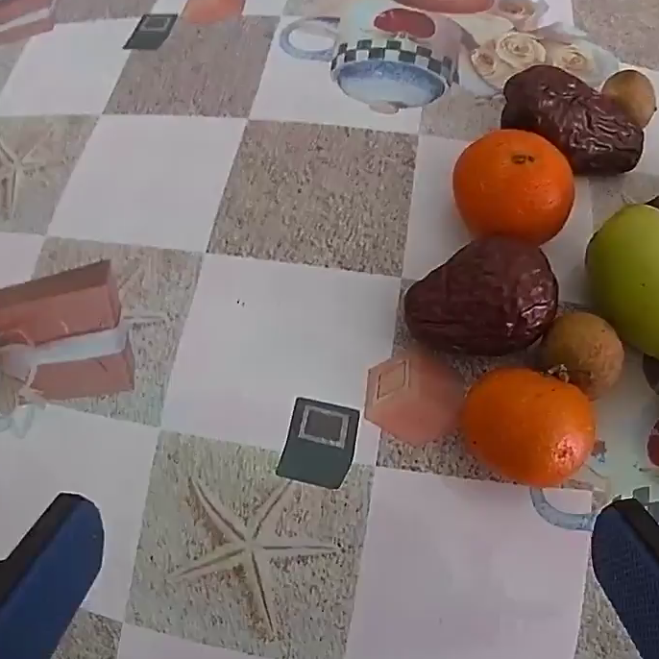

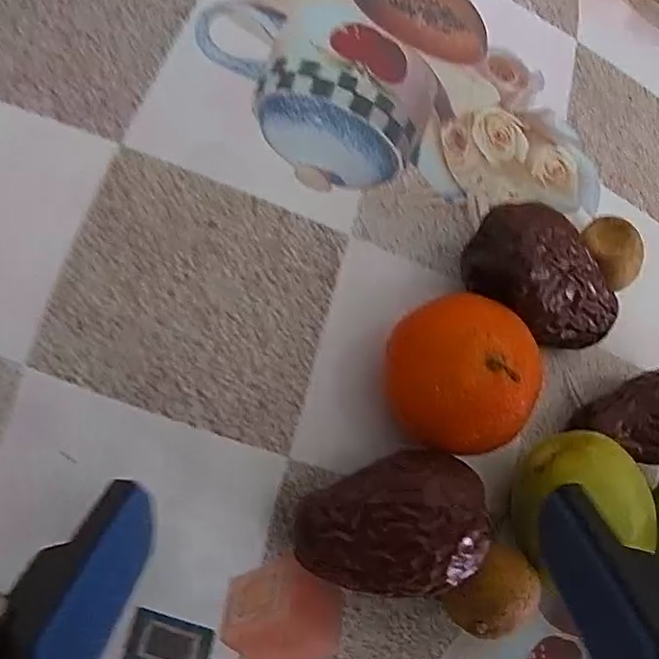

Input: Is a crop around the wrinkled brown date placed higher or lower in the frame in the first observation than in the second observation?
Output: higher
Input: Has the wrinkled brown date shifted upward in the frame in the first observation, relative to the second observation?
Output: yes
